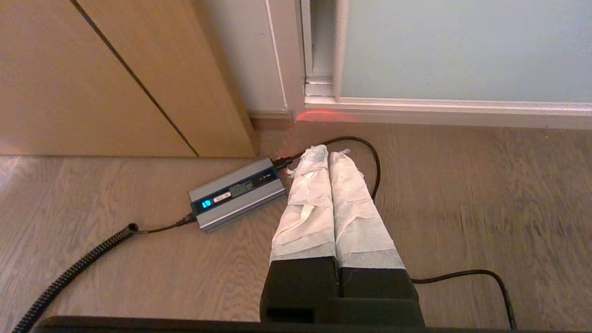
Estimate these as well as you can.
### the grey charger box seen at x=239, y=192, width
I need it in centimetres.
11.0cm

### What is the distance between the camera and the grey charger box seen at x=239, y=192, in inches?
29.5in

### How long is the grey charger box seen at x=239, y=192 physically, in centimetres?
22.4cm

